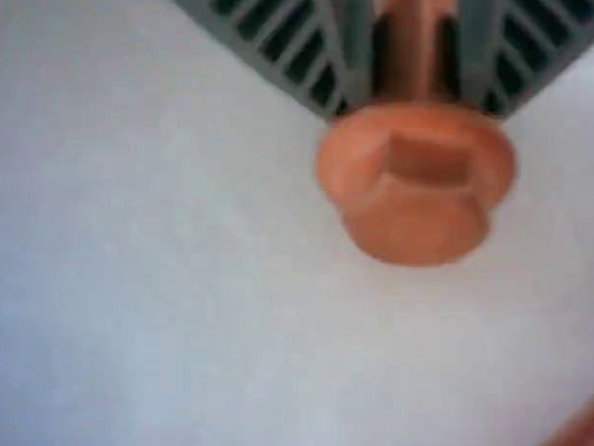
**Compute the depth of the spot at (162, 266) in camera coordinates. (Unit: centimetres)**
13.4cm

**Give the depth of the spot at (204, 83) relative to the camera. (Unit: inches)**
4.1in

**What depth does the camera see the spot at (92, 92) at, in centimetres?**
10.7cm

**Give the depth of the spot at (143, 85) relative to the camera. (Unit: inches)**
4.1in

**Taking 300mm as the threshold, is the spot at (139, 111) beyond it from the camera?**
no

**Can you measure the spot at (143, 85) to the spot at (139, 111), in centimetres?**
0.7cm

